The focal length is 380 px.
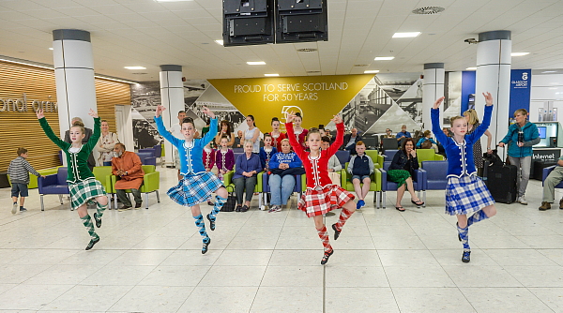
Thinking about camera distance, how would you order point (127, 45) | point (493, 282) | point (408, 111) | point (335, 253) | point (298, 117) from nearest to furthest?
1. point (493, 282)
2. point (335, 253)
3. point (298, 117)
4. point (127, 45)
5. point (408, 111)

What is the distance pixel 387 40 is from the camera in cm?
999

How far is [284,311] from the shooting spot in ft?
10.8

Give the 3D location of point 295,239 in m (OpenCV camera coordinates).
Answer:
(0.19, 1.18, 5.38)

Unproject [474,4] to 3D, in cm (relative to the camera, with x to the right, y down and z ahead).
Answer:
(338, -267, 664)

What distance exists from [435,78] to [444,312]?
13643 millimetres

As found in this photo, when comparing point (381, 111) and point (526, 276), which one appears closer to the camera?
point (526, 276)

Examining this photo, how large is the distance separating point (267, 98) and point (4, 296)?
16.1m

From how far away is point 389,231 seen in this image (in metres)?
5.71

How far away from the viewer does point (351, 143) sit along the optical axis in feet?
31.8

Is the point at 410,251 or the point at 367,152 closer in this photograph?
the point at 410,251

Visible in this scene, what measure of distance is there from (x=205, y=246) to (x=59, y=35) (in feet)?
19.4

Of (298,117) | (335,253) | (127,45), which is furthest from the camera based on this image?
(127,45)

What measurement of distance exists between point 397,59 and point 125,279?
12096 millimetres

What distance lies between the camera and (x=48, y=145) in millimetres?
13305

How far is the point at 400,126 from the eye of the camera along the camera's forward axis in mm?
18328

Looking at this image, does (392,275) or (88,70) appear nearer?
(392,275)

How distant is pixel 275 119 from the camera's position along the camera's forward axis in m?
8.10

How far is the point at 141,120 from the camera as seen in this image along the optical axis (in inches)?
789

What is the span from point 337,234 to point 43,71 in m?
13.3

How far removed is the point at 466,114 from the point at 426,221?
1.82 meters

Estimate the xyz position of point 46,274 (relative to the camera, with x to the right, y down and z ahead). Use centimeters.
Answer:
(-268, 134, 432)

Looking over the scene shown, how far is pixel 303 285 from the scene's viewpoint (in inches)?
150
